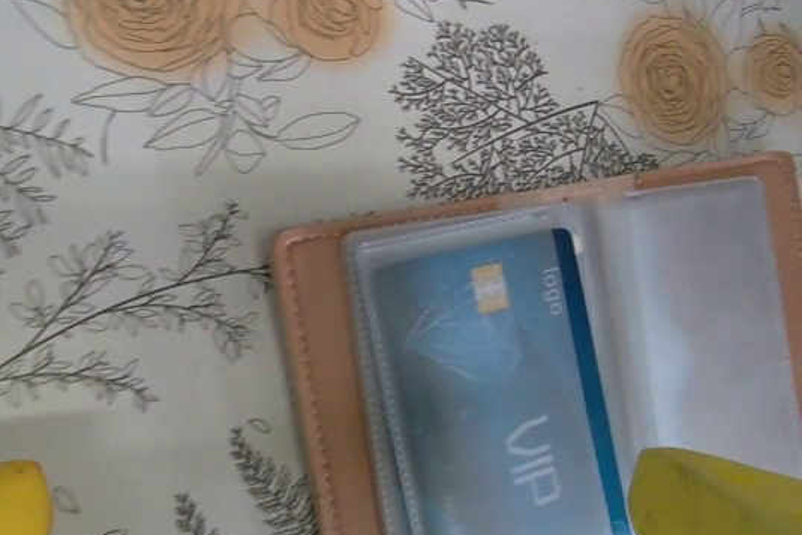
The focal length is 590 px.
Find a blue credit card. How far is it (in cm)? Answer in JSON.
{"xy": [490, 385], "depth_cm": 13.8}
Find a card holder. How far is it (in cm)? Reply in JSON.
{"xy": [676, 276], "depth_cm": 16.6}
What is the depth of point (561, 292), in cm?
14.4
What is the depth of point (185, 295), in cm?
13.0
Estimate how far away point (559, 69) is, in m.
0.16
